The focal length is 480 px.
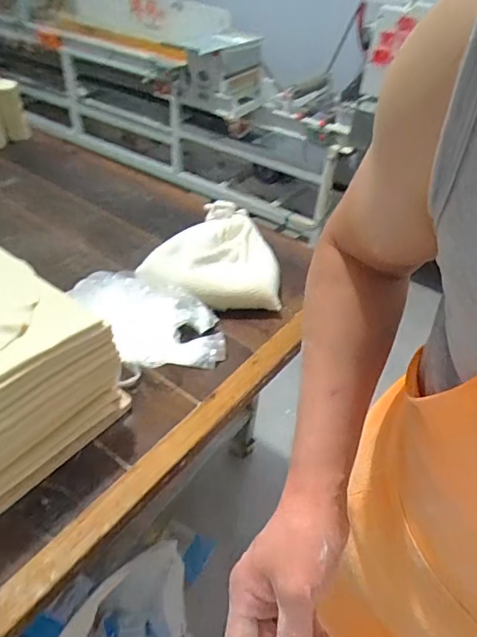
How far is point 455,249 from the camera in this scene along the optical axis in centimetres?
24.0

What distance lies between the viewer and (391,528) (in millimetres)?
478

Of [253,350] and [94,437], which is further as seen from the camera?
[253,350]

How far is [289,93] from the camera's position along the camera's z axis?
7.724 feet

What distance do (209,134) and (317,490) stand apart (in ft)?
7.522

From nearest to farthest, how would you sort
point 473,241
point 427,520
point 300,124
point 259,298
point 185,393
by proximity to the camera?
point 473,241
point 427,520
point 185,393
point 259,298
point 300,124

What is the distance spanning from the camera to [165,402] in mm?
726

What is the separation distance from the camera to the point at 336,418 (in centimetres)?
39.4

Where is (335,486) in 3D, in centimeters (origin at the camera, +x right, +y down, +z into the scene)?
(7.6, 13.1, 37.3)

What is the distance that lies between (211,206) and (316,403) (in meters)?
0.719

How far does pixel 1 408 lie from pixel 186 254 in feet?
1.526

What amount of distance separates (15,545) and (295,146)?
2.391 metres

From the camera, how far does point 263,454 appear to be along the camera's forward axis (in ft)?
5.059

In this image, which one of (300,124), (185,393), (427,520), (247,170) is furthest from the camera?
(247,170)

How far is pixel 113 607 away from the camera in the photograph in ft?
3.451

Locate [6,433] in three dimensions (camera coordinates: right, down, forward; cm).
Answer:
(-27.0, 13.3, 55.6)

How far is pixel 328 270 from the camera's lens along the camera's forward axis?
1.372ft

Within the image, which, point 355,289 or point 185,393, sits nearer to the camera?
point 355,289

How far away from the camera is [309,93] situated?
8.005 ft

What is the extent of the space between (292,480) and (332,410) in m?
0.065

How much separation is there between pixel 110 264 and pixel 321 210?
63.94 inches

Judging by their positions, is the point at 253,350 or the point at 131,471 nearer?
the point at 131,471

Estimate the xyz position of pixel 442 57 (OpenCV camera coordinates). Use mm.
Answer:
(110, -141, 258)
